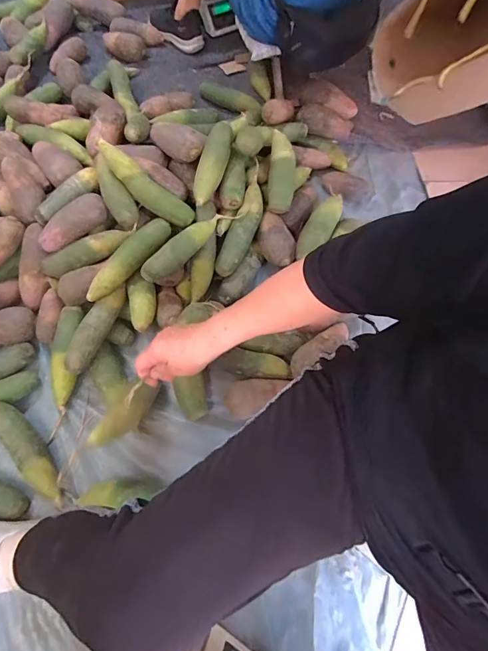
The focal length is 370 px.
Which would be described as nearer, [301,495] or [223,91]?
[301,495]

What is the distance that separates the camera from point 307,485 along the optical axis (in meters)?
0.42

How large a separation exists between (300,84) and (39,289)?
0.92 metres

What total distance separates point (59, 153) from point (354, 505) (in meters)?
0.86

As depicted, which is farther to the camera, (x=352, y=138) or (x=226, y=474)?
(x=352, y=138)

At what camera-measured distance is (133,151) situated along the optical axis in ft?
2.52

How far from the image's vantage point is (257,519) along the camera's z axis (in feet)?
1.32

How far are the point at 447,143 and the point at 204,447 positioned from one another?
3.645 feet

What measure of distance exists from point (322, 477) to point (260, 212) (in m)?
0.55

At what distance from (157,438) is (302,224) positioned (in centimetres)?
57.7

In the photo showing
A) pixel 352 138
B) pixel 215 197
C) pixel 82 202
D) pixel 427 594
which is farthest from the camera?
pixel 352 138

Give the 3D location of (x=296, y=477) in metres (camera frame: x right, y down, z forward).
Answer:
(0.051, 0.157, 0.425)

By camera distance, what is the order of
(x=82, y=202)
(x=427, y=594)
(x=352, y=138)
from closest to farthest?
1. (x=427, y=594)
2. (x=82, y=202)
3. (x=352, y=138)

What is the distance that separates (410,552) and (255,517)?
0.14 m

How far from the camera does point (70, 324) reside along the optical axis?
0.71 m

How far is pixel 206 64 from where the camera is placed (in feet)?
3.67

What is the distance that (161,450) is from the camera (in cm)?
72.8

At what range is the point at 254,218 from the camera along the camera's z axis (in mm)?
785

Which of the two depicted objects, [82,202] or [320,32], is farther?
[320,32]

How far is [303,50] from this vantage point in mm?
887

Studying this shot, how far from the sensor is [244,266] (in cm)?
81.3

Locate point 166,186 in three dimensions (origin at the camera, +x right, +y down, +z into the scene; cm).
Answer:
(-16.6, -29.6, 74.0)

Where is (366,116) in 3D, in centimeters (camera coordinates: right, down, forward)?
(36.3, -63.8, 109.3)
